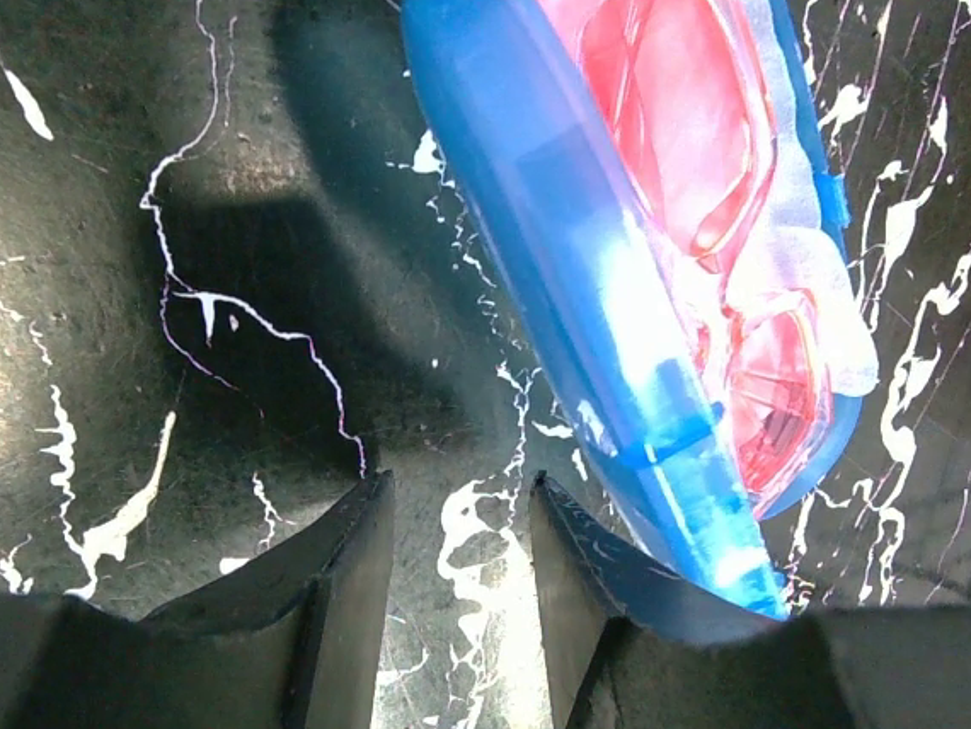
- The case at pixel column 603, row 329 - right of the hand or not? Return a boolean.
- True
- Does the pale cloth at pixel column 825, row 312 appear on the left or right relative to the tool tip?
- Right
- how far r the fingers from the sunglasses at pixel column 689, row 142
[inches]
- 3.3 in
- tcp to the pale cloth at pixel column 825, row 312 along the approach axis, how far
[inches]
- 1.1 in
